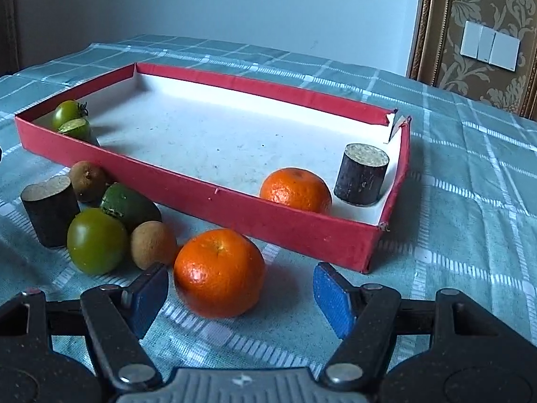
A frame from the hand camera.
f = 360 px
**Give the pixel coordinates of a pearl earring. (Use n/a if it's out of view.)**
n/a

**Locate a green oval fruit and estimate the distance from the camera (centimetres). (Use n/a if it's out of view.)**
(129, 205), 19 cm

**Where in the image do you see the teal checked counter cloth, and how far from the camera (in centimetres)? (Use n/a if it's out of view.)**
(505, 210), 25 cm

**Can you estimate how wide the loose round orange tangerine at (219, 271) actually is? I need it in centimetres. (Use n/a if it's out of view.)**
4 cm

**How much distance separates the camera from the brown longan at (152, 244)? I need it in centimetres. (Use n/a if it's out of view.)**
18 cm

